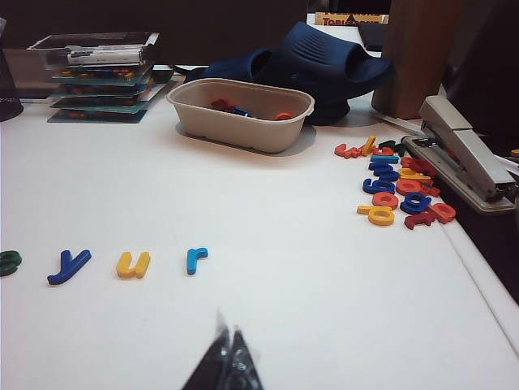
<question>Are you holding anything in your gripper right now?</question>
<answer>No, nothing is visible in my gripper, and its tips are over bare white tabletop.</answer>
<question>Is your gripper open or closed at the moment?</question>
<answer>It looks closed, or nearly so, with the dark fingertips close together.</answer>
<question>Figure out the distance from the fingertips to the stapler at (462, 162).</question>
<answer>36.2cm</answer>
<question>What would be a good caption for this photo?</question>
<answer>Colorful plastic letters lie on a white tabletop, with a beige tub, a stapler and dark blue footwear around the edges.</answer>
